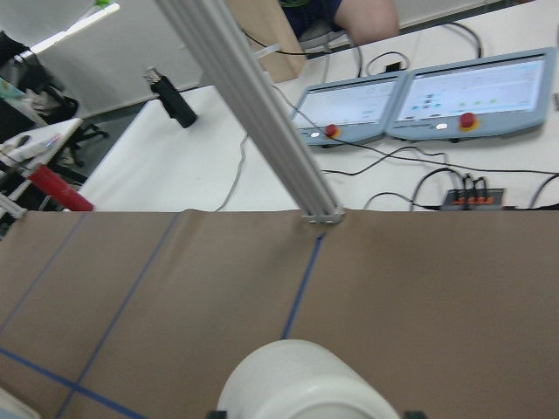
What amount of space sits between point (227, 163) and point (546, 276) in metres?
0.860

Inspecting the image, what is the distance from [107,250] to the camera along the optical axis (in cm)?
98.2

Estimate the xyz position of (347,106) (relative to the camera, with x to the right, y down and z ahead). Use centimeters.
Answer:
(16.7, -25.6, 101.0)

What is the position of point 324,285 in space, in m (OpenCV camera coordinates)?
(0.067, 0.119, 0.619)

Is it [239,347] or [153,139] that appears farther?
[153,139]

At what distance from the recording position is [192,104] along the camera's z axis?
1.544m

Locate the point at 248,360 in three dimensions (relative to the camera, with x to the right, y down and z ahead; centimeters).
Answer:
(-1.5, 7.3, 19.4)

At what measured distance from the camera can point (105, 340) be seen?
0.785 metres

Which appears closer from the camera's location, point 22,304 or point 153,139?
point 22,304

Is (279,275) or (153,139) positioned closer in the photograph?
(279,275)

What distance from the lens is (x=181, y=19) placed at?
0.442m

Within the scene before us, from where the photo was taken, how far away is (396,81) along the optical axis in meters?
0.973

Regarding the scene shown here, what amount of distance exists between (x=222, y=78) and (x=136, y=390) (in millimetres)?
520

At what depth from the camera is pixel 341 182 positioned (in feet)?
2.949

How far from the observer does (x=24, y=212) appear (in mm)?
1380

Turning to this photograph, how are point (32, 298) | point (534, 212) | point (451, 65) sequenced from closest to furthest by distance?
1. point (534, 212)
2. point (451, 65)
3. point (32, 298)

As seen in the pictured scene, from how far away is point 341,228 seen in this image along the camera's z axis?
2.201 ft

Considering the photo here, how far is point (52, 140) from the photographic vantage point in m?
2.093

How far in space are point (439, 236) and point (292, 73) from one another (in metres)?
0.852

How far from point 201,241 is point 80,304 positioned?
326 millimetres

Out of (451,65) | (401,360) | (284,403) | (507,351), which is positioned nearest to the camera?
(284,403)

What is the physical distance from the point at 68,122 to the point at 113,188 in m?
1.039

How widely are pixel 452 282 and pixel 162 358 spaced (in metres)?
0.482
